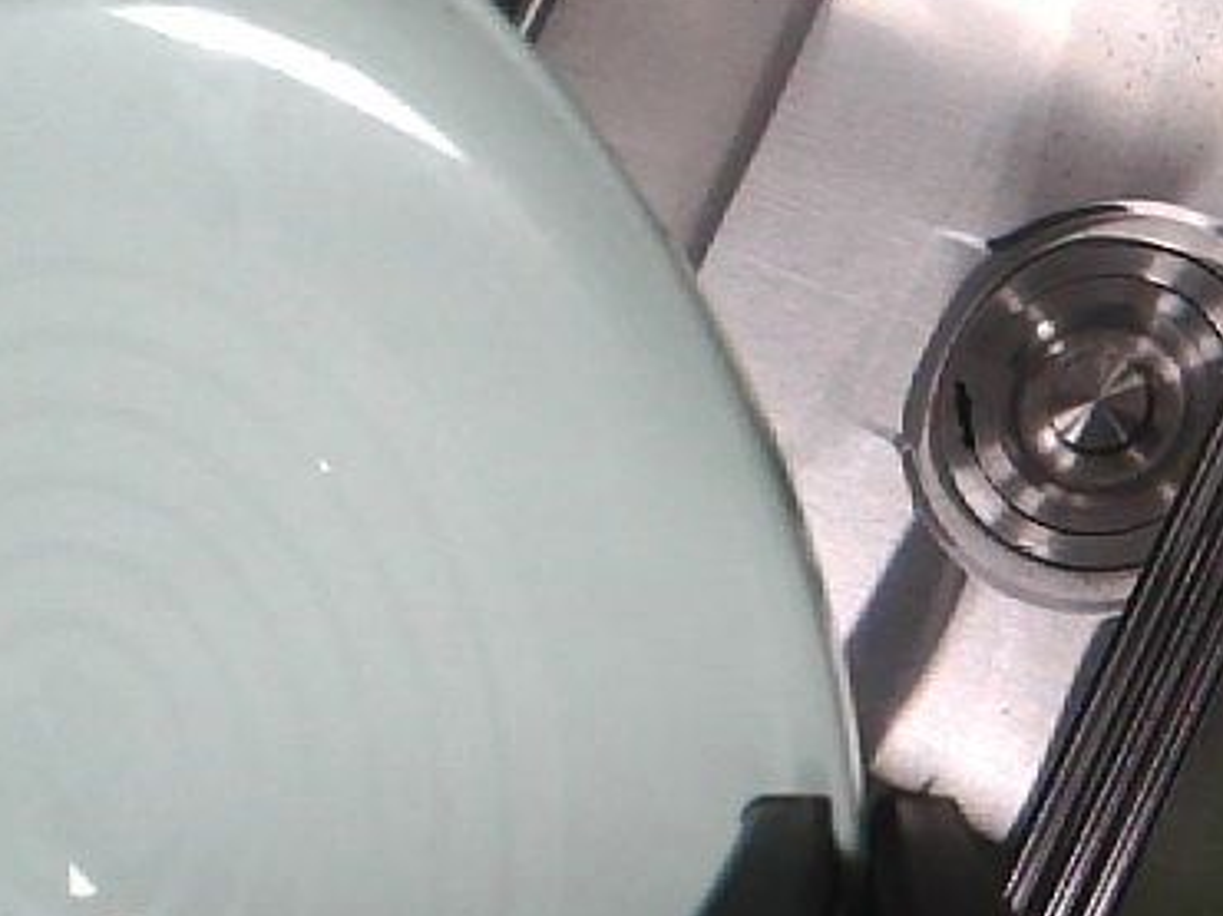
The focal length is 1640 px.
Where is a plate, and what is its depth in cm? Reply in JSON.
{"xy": [318, 643], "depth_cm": 15.6}
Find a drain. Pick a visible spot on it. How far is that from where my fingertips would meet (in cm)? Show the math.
Where the fingertips would meet: pixel (849, 912), depth ≈ 12.0 cm
Drain: pixel (1069, 385), depth ≈ 51.8 cm
Ahead = object depth − fingertip depth = 51.8 − 12.0 = 39.8 cm
Right of the fingertips ≈ 7.0 cm
Down from the fingertips ≈ -6.8 cm
Total distance = √(ahead² + right² + down²) = √(39.8² + 7.0² + (-6.8)²) = 41.0 cm
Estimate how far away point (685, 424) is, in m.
0.140
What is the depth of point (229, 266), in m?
0.156
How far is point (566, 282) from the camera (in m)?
0.143
